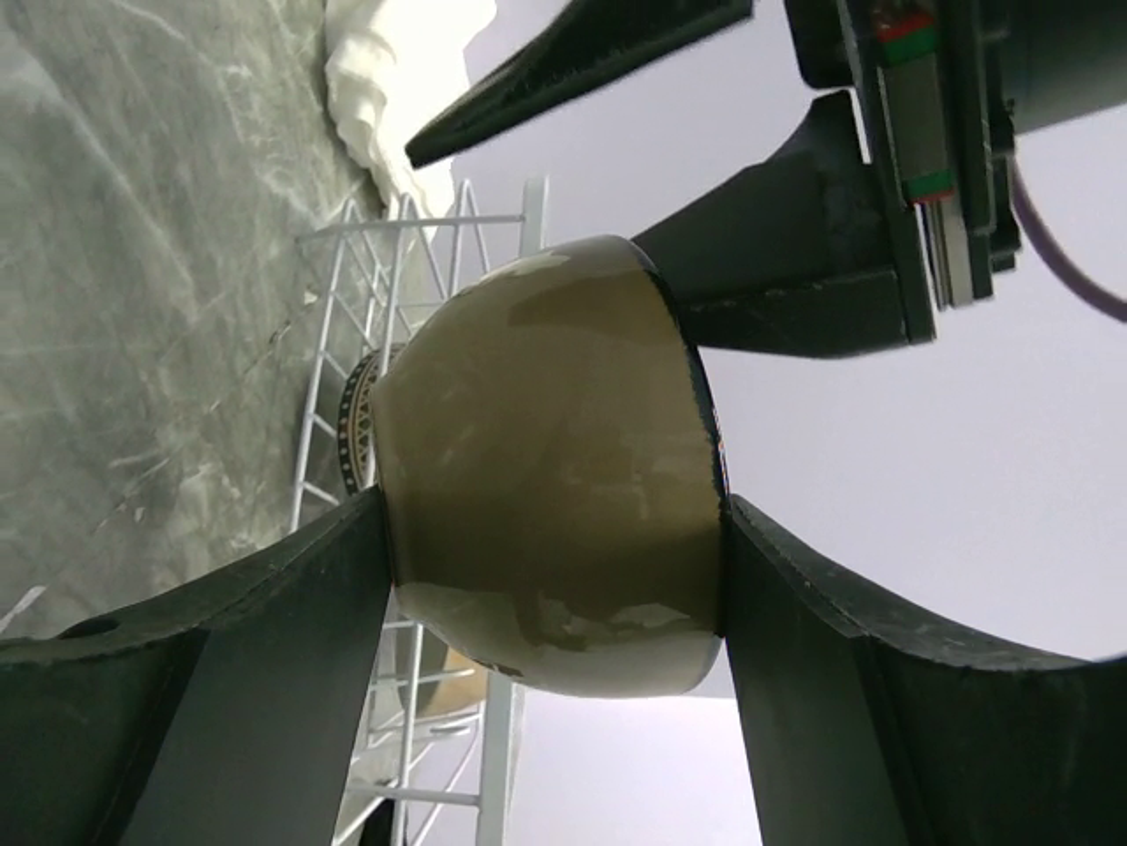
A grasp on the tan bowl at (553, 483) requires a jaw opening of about 67 mm.
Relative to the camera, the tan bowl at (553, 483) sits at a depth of 129 mm.
